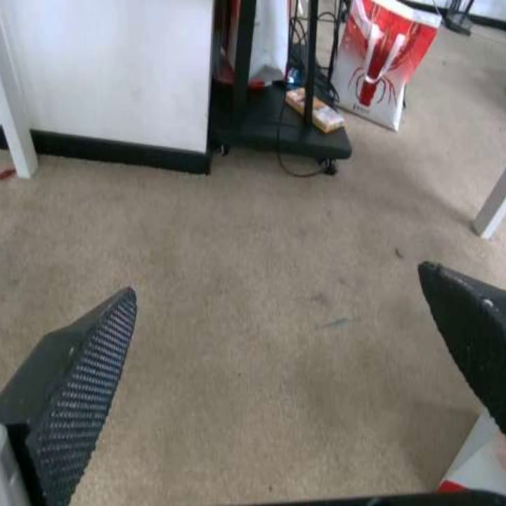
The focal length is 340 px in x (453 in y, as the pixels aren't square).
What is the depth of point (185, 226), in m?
0.776
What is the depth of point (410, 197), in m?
1.007
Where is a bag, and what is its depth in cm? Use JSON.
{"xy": [388, 36], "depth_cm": 111.5}
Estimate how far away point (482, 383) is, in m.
0.087
